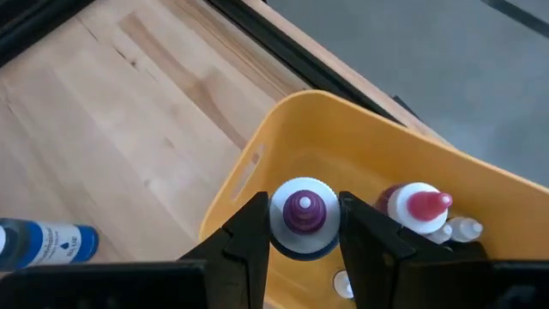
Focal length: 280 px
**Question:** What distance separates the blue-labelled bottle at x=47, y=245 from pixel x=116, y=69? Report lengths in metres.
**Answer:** The distance is about 0.198 m.

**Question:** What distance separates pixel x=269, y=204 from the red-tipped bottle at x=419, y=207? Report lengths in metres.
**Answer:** The distance is about 0.081 m.

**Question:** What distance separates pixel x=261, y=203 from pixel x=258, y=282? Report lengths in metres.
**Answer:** The distance is about 0.025 m.

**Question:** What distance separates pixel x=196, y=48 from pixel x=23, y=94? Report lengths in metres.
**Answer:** The distance is about 0.202 m.

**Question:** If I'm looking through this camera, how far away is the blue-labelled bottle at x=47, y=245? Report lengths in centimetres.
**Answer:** Close to 20.1 cm.

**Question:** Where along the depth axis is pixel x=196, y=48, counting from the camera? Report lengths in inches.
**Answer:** Close to 12.3 in.

